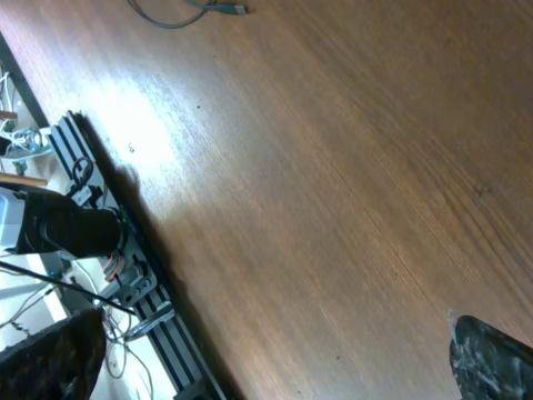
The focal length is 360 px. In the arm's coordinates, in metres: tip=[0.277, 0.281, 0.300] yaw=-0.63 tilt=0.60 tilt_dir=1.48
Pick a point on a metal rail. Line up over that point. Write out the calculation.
Metal rail: pixel (159, 286)
Spot straight below the gripper: (377, 253)
Gap right in the image ≈ -0.270 m
Gap up in the image ≈ -0.049 m
Image right, in the arm's axes = (cos(yaw), sin(yaw)) = (cos(-0.63), sin(-0.63)) = (0.808, -0.589)
Image up, in the arm's axes = (-sin(yaw), cos(yaw)) = (0.589, 0.808)
Move = gap right * image right + gap up * image up = -0.270 * (0.808, -0.589) + (-0.049) * (0.589, 0.808) = (-0.247, 0.119) m
Target = tip + move = (0.277, 0.281) + (-0.247, 0.119) = (0.030, 0.400) m
Length of the move = sqrt((-0.247)^2 + 0.119^2) = 0.274 m
Lined up to begin with (within 0.02 m)? 0.274 >= 0.02, so no
